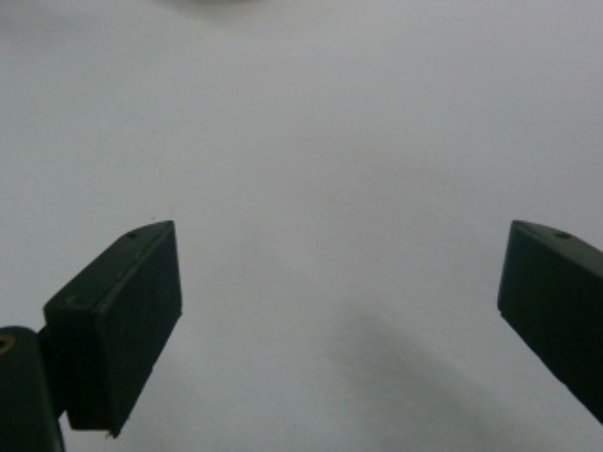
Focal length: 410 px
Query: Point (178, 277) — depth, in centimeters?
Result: Maybe 9.9cm.
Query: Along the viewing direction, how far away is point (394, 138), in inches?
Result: The depth is 7.7in.
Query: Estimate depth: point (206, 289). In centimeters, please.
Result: I'd estimate 16.2cm.
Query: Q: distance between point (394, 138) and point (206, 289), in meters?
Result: My estimate is 0.111m.
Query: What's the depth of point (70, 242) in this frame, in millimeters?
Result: Depth: 182mm.
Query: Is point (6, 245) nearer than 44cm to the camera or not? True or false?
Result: True.
